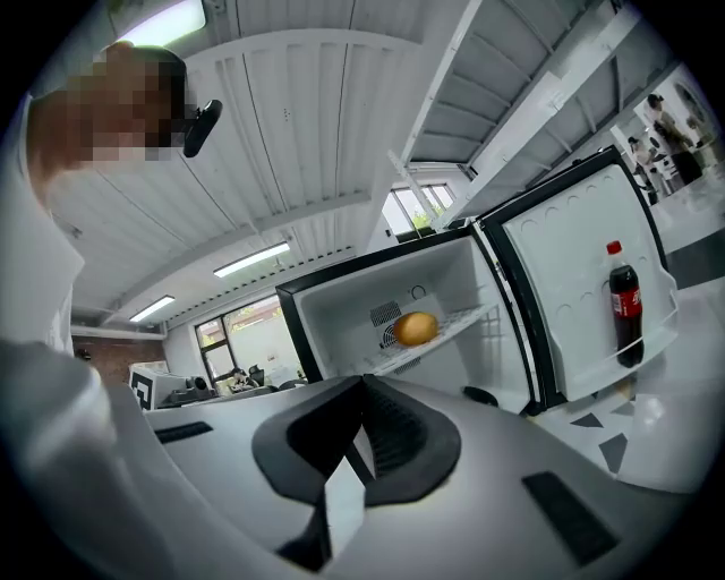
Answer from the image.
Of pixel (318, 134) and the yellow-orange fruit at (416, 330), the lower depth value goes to the yellow-orange fruit at (416, 330).
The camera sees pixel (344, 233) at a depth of 11 feet.
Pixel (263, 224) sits 7 feet from the camera.
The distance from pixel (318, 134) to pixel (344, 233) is 7 feet.
